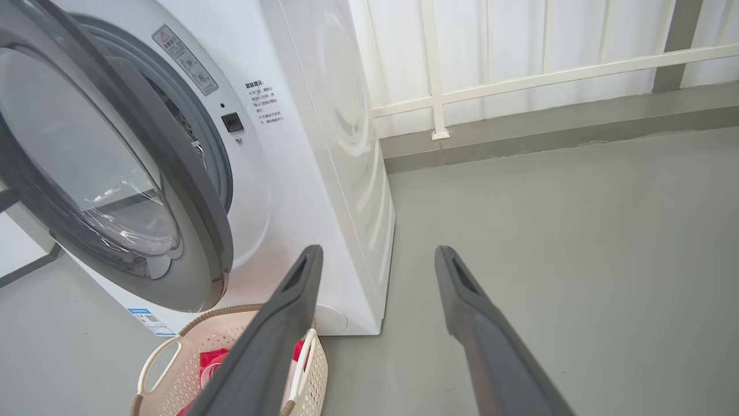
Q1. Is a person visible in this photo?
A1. No, none is visible.

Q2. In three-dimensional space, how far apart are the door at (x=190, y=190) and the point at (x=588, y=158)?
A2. 40.5 inches

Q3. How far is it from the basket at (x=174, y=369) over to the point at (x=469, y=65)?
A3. 46.5 inches

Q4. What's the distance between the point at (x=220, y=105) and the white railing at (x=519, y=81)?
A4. 39.6 inches

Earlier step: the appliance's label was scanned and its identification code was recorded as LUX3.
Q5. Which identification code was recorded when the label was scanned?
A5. The recorded identification code was LUX3.

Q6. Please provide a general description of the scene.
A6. A white front-loading appliance stands on a smooth grey floor with its round door wide open. Beneath the door is a pale pink basket holding something red, and a white railing runs along the far edge of the floor. Two dark gripper fingers extend into view from the bottom.

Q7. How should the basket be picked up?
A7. It should be grasped by its handles and lifted upright so that its contents do not spill.

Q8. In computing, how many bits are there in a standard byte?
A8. Eight bits

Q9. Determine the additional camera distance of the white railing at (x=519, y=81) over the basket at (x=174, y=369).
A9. 19.9 inches

